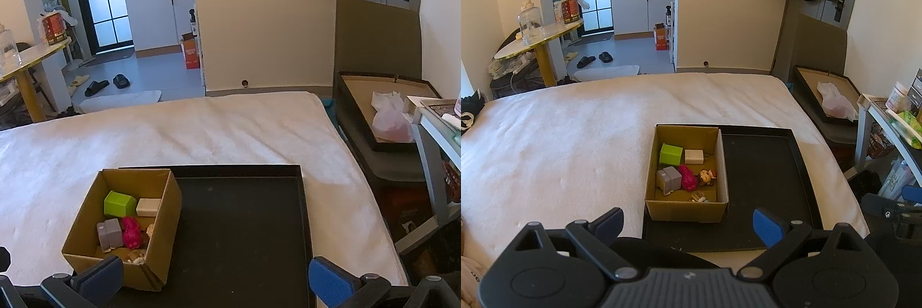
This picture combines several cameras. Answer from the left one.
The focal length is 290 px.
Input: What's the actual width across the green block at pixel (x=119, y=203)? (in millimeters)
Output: About 61mm
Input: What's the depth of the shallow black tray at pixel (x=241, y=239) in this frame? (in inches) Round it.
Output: About 20in
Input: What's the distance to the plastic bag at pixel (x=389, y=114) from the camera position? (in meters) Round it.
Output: About 0.65m
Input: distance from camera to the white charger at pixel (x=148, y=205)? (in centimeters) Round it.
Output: About 53cm
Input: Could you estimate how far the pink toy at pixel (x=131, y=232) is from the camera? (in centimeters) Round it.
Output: About 48cm
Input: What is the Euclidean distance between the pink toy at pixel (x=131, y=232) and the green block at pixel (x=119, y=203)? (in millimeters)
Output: About 65mm
